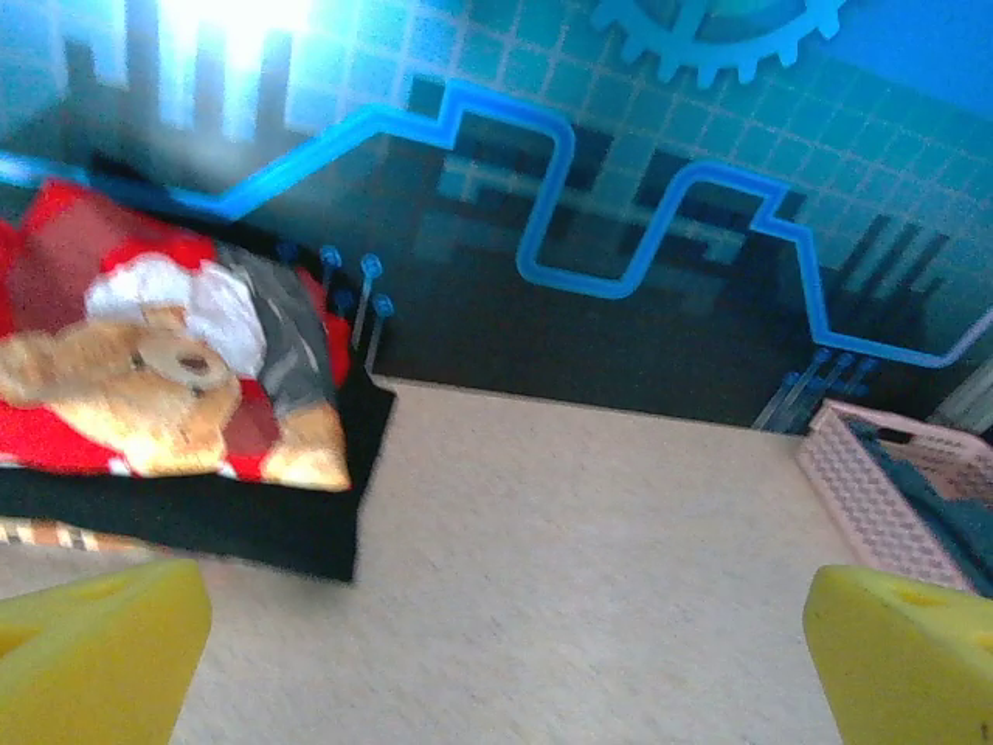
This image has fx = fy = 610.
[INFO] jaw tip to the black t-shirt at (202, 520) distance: 13.0 in
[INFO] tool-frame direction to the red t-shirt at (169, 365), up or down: down
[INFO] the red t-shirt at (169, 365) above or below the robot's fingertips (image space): above
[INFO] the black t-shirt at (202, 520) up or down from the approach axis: down
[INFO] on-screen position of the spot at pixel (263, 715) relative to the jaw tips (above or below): below
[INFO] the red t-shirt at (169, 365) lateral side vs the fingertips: left
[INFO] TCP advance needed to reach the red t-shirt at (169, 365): 10.5 in
